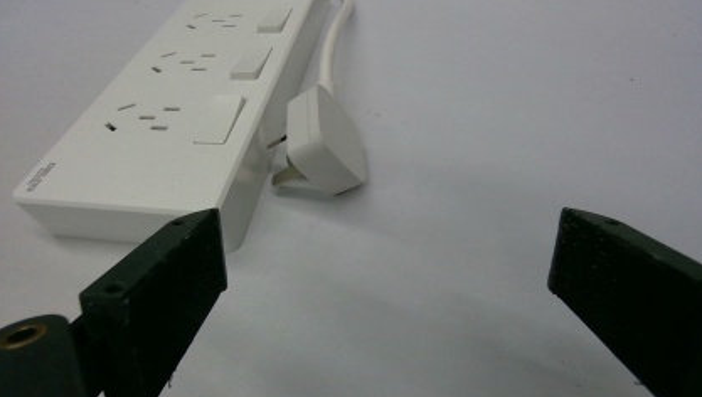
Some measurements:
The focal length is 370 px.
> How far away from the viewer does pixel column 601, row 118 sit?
17.3cm, roughly.
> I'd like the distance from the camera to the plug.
Approximately 13.3cm.
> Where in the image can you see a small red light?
I don't see the small red light anywhere in the frame.
